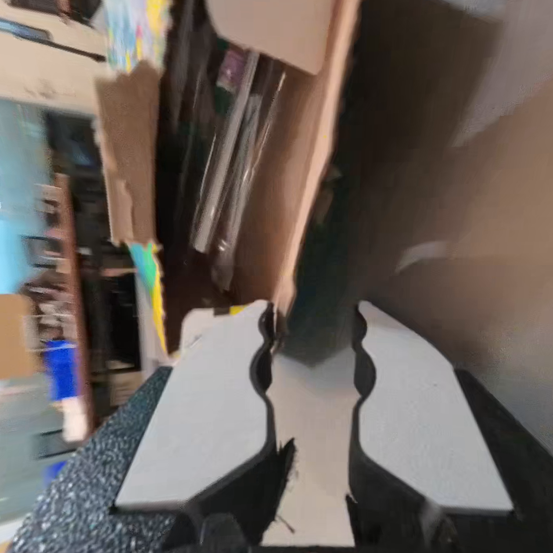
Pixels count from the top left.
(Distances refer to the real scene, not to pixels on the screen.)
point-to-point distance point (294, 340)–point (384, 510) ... 13.4 cm.
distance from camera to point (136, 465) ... 6.6 cm.
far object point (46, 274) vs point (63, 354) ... Point (46, 274).
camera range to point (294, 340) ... 19.5 cm.
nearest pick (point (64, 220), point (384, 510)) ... Point (384, 510).
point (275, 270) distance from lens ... 19.9 cm.
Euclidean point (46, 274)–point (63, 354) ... 78.5 cm.
